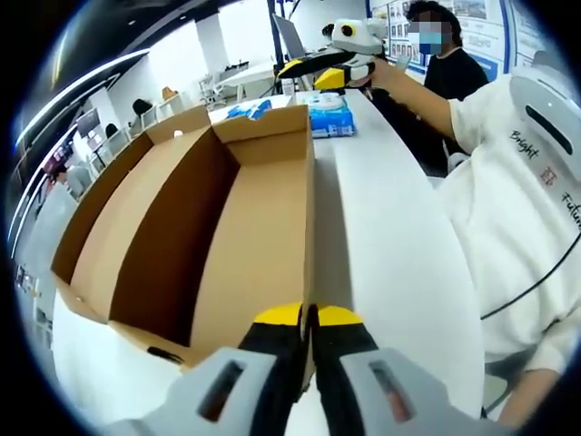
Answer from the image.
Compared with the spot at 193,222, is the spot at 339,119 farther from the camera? Yes.
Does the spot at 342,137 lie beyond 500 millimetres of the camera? No.
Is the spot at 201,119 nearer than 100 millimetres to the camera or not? No.
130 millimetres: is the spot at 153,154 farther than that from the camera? Yes.
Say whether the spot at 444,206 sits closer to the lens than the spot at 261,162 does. Yes.
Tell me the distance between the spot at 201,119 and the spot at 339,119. 234 millimetres.
